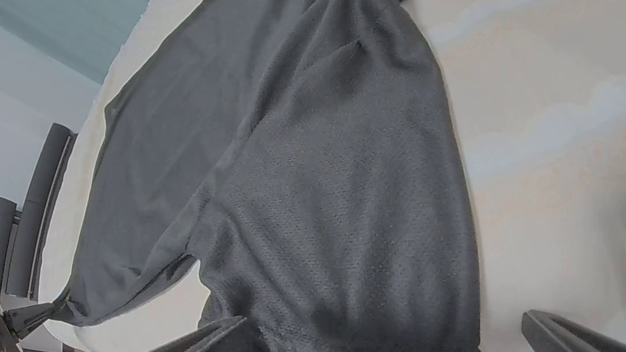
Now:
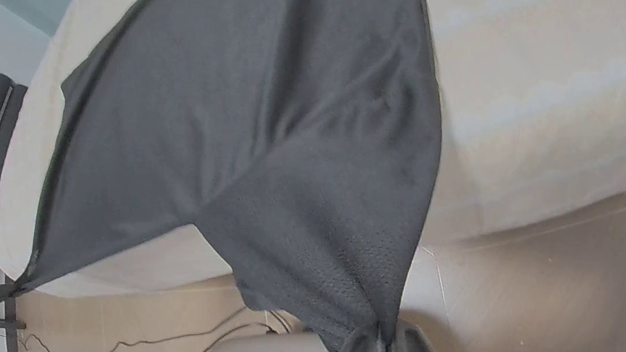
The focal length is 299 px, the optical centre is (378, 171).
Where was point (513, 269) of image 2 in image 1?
out of view
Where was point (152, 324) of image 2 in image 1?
out of view
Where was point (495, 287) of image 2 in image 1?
out of view
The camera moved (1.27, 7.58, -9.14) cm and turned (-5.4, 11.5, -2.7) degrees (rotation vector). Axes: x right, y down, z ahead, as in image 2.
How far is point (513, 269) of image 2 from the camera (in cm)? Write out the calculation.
In image 1: out of view, so can't triangulate
Depth ~ 52.1 cm
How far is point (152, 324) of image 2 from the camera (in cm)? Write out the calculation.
In image 1: out of view, so can't triangulate
Depth ~ 71.6 cm
